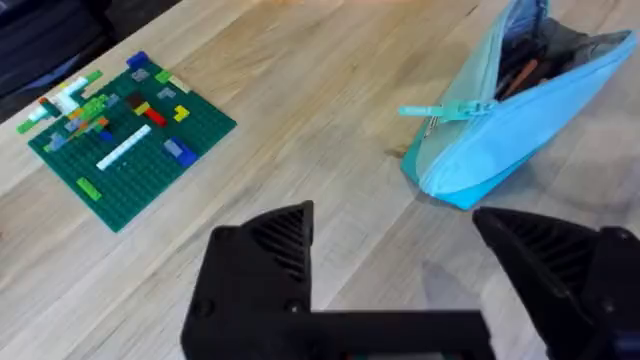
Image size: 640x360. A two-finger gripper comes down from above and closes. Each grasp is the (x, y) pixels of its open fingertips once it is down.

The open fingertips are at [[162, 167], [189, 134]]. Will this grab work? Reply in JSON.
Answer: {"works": true}

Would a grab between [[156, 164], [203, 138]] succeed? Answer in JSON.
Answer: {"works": true}

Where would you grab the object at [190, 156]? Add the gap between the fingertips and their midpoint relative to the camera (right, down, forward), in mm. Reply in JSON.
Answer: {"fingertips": [[168, 167], [198, 141]], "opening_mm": 40, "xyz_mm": [-138, -30, 376]}

